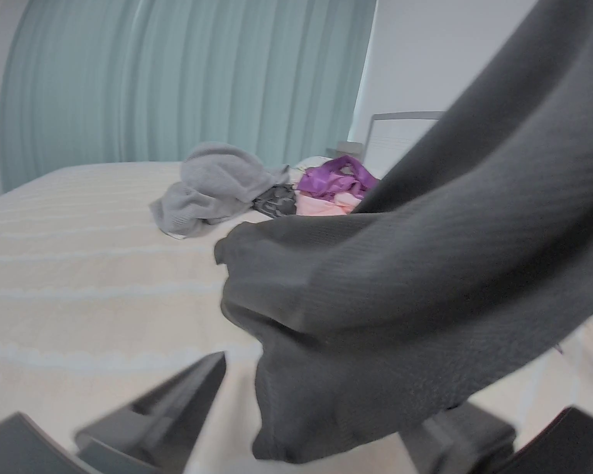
The camera sees pixel <255, 399> at a depth of 10 cm.
In camera coordinates, pixel <260, 119> has a depth of 129 cm.
Pixel <402, 86> has a depth from the camera of 92 cm.
Seen from the camera, of pixel <399, 103> and pixel <248, 294> the further one is pixel <399, 103>.
From the lens, pixel <212, 261> is about 22 cm away.
